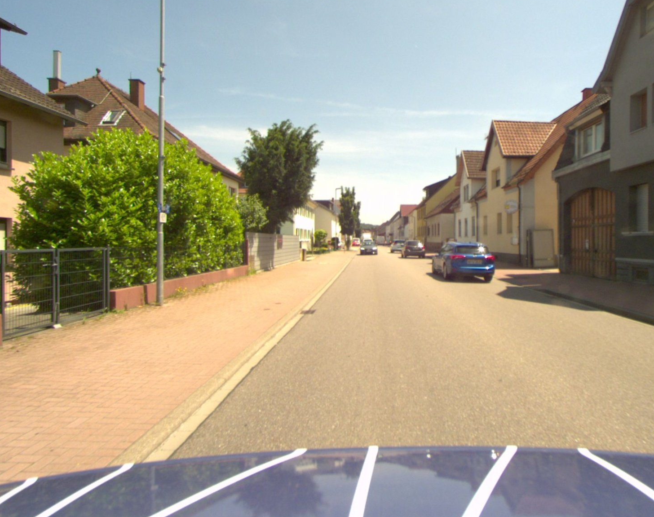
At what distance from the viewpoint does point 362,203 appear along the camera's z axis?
57.9m

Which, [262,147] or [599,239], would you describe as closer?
[599,239]

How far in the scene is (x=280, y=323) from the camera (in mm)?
8314

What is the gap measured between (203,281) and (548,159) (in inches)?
712

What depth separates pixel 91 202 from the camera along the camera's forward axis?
8.62 metres

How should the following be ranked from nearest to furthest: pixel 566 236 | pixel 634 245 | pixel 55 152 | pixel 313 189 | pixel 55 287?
pixel 55 287, pixel 634 245, pixel 55 152, pixel 566 236, pixel 313 189

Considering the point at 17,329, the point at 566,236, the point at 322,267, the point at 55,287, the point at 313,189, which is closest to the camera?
the point at 17,329

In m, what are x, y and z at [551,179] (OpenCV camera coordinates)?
(12.16, -4.25, 20.57)

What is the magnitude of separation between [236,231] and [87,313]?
7.20 m

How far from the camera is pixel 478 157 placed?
33078 mm

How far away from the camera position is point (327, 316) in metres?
9.08

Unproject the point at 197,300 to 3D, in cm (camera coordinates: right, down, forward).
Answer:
(-320, 106, 1092)

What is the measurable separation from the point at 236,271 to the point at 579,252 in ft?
45.1

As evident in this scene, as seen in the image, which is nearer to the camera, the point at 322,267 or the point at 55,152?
the point at 55,152

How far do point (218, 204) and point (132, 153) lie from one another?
14.8 ft

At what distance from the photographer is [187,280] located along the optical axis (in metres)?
11.9

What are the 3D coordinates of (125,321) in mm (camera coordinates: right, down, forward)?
(-3810, 1199, 8491)

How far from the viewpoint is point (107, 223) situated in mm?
8767

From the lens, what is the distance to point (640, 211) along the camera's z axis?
472 inches

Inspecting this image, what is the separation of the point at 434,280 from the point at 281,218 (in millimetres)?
7610

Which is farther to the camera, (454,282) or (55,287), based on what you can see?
(454,282)

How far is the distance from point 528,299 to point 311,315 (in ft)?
20.2

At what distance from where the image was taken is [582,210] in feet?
51.2
